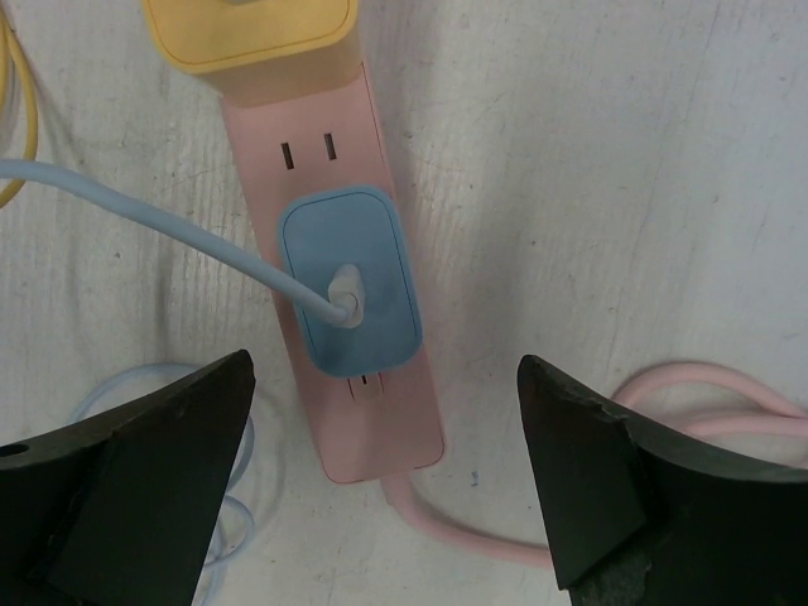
Is the target, the yellow plug at (265, 51), left or right of where the fingers are? Reply in plain English.
Answer:
Relative to the gripper, the yellow plug at (265, 51) is on the left.
left or right of the jaws: the socket at (307, 145)
Reply in plain English.
Answer:
The lateral correction needed for the socket at (307, 145) is to the left.
I'd like the distance from the camera to the socket at (307, 145). Reply in plain English.
Answer:
The z-distance from the camera to the socket at (307, 145) is 14.4 centimetres.
